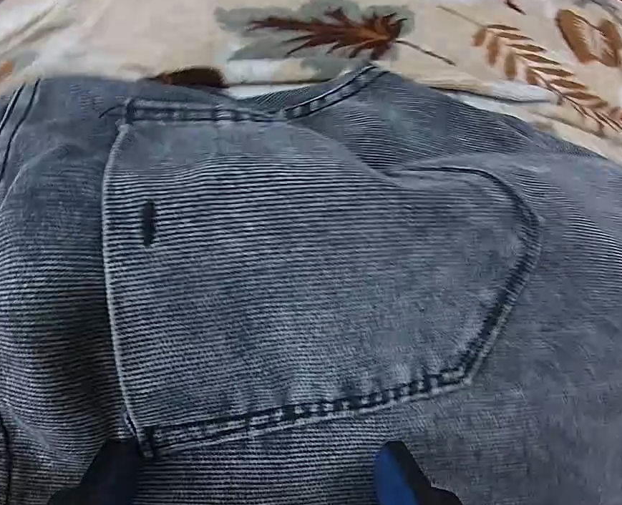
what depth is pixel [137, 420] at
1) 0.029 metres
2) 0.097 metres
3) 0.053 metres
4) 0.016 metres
2
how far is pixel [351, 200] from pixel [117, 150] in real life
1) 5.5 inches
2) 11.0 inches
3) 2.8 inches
3
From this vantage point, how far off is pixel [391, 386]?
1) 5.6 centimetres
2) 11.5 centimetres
2
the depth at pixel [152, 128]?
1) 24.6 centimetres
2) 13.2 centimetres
2
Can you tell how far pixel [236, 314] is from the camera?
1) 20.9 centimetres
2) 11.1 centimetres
2
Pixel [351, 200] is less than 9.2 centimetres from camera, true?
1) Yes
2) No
2
